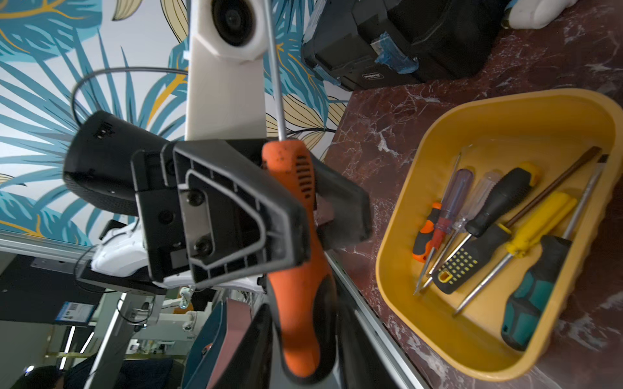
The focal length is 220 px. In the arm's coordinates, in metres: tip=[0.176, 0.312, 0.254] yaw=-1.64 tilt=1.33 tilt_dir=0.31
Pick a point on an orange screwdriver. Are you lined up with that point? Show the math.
Orange screwdriver: pixel (303, 303)
Spot straight below the gripper: (521, 346)
Error right in the picture ≈ 0.025 m (measured parallel to the ground, though from here the point appears left of the landing spot)
Error up in the picture ≈ -0.001 m
Picture right, in the arm's axes = (cos(yaw), sin(yaw)) = (cos(-1.64), sin(-1.64)) = (-0.069, -0.998)
Picture up, in the arm's axes = (-sin(yaw), cos(yaw)) = (0.998, -0.069)
Move = error right · picture right + error up · picture up = 0.025 · (-0.069, -0.998) + (-0.001) · (0.998, -0.069) = (-0.003, -0.025) m
Target = tip + move = (0.176, 0.312) + (-0.003, -0.025) = (0.173, 0.287) m
Distance to move = √((-0.003)² + (-0.025)²) = 0.025 m
Lined up (within 0.02 m)? 0.025 ≥ 0.02, so no
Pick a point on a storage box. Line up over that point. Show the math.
Storage box: pixel (387, 269)
Spot straight below the gripper: (521, 346)
Error right in the picture ≈ -0.099 m
Error up in the picture ≈ 0.087 m
Picture right, in the arm's axes = (cos(yaw), sin(yaw)) = (cos(-1.64), sin(-1.64)) = (-0.069, -0.998)
Picture up, in the arm's axes = (-sin(yaw), cos(yaw)) = (0.998, -0.069)
Move = error right · picture right + error up · picture up = -0.099 · (-0.069, -0.998) + 0.087 · (0.998, -0.069) = (0.094, 0.093) m
Target = tip + move = (0.176, 0.312) + (0.094, 0.093) = (0.270, 0.405) m
Distance to move = √(0.094² + 0.093²) = 0.132 m
Lined up already (within 0.02 m)? 0.132 ≥ 0.02, so no
